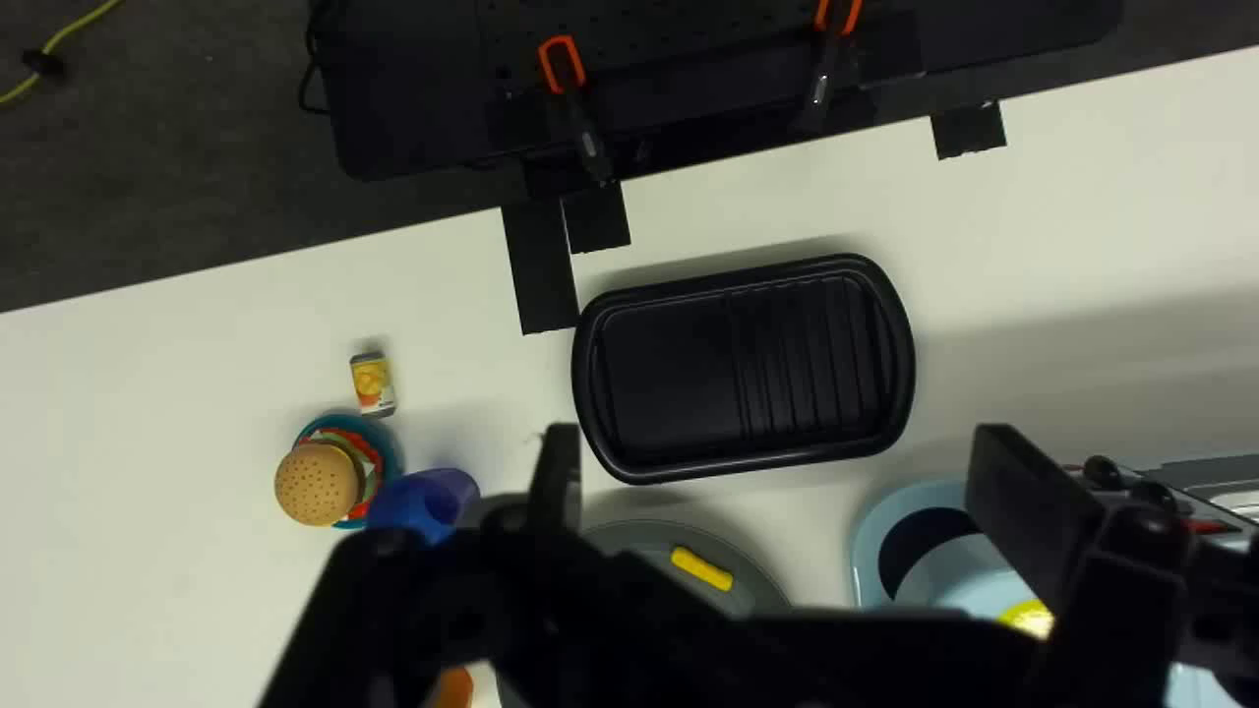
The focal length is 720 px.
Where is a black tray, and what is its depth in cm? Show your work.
Pixel: (745, 365)
Edges: (575, 394), (911, 346)
Apparent size = √((911 − 575)² + (394 − 346)²) = 339 px
True size ≈ 26.1 cm
Depth = focal length × true size / apparent size = 720 × 26.1 / 339 = 55.4 cm
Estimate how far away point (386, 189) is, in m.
1.44
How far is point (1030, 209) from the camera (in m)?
0.54
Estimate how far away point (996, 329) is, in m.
0.55
